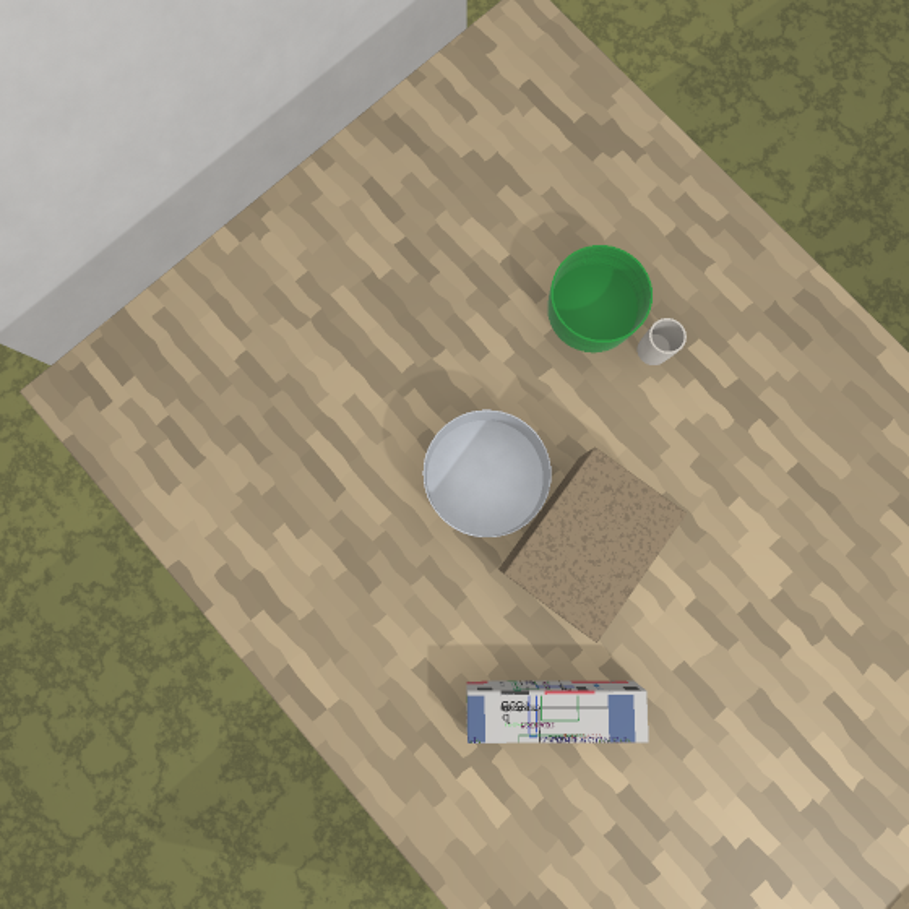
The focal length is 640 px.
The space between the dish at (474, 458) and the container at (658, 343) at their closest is 0.146 m.
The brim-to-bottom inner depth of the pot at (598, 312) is 0.038 m.
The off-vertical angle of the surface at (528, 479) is 90 degrees.
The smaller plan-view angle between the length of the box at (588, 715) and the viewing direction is 89 degrees.
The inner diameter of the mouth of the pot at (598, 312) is 0.098 m.
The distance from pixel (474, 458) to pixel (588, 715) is 0.268 m.
